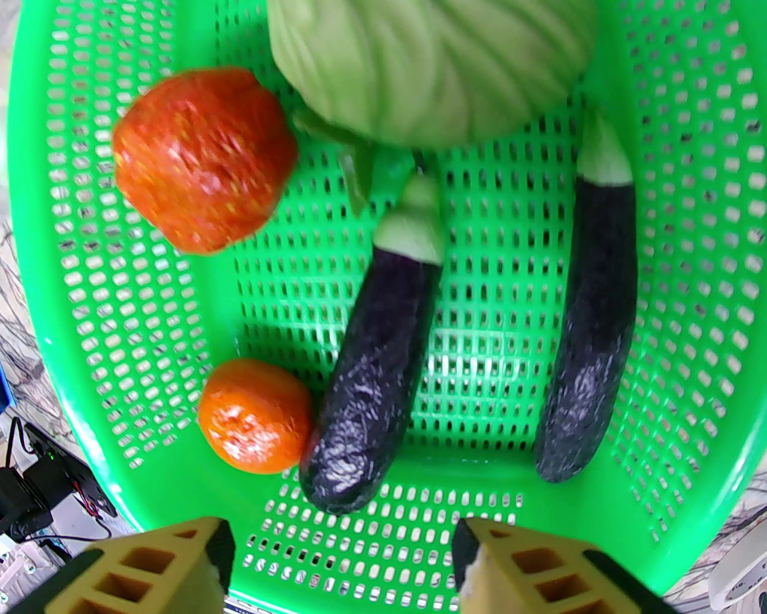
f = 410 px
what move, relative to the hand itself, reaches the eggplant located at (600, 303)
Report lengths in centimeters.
9.0 to the right / 3.0 up / 5.3 forward

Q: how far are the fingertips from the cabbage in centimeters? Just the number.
10.3

